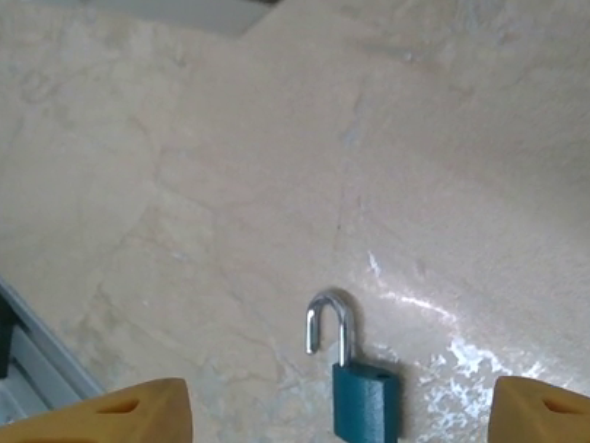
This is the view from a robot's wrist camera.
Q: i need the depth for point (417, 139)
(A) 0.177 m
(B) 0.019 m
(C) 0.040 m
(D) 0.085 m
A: (A)
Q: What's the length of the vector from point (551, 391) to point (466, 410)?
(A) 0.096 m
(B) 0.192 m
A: (A)
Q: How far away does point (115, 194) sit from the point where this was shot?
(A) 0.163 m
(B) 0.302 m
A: (B)
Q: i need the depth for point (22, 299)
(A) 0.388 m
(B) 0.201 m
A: (A)
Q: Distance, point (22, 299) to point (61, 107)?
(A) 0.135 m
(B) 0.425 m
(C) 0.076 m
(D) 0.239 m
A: (A)
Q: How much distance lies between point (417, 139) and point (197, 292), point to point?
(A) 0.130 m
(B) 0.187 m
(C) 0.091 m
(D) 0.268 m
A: (A)
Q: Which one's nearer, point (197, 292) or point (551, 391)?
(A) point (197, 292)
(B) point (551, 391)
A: (B)
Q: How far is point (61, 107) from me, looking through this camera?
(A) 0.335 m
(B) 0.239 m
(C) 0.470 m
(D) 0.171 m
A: (A)
